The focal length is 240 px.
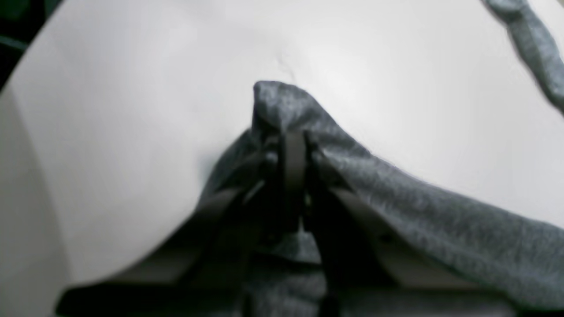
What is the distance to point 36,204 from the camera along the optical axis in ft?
0.486

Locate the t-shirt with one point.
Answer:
[282,106]

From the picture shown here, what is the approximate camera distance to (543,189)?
0.238 metres

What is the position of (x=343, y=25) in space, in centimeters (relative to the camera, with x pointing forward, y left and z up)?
(23.7, -5.7, 13.5)

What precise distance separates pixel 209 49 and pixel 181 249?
0.187m

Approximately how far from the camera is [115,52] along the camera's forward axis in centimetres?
18.3

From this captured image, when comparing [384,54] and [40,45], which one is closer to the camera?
[40,45]

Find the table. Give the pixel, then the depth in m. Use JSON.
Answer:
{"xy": [133, 132], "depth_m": 0.171}

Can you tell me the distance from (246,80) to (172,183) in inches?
3.96

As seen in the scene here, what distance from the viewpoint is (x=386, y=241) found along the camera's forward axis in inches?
2.46

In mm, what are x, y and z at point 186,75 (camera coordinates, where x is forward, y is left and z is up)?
(190, 80, 68)

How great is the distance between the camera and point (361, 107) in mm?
216

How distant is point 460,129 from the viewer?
23.5 cm

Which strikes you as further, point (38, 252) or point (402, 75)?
point (402, 75)

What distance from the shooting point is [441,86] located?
0.243 m

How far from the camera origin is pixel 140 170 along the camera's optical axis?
0.166 metres

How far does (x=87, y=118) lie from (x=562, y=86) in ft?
1.557

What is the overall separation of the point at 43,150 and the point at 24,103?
0.126 ft
